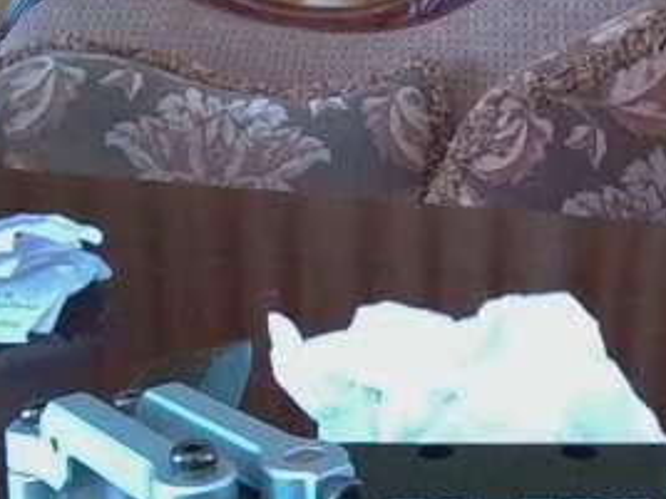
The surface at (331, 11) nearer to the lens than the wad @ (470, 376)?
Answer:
nope
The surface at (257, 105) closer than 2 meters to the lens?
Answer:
yep
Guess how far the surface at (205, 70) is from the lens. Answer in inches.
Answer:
The depth is 59 inches.
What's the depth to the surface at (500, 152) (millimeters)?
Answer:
Roughly 1290 millimeters from the viewpoint.
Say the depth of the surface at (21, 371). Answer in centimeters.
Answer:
It's roughly 29 centimeters from the lens.
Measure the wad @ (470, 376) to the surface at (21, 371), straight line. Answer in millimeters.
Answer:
136 millimeters
